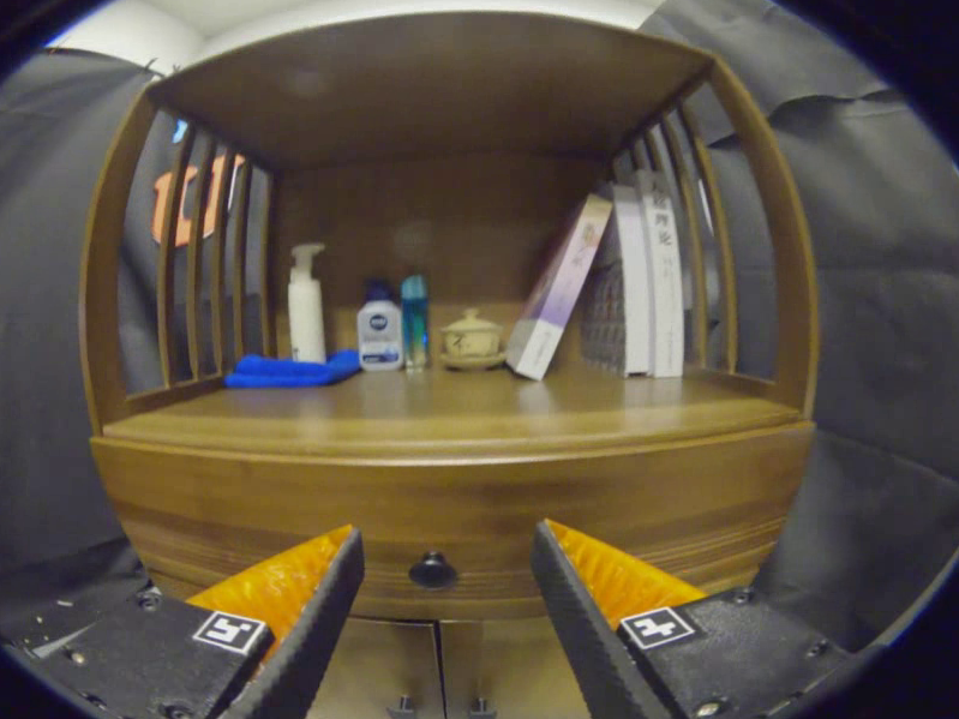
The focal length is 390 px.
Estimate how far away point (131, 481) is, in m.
0.223
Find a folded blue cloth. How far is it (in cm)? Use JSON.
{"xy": [291, 371], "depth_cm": 42.8}
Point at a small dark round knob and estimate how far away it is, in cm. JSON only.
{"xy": [433, 570], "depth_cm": 20.1}
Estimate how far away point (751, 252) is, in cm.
67.4
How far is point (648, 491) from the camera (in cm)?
20.3
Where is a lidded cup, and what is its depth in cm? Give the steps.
Position in the image: (471, 336)
Endpoints: (441, 339), (501, 339)
Size in the image = 501 - 441 = 60 px
Real size: about 7.5 cm
Distance from the camera = focal length * real size / size in the image = 390 * 7.5 / 60 = 48.8 cm
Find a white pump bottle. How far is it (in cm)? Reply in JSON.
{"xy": [307, 305], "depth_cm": 48.7}
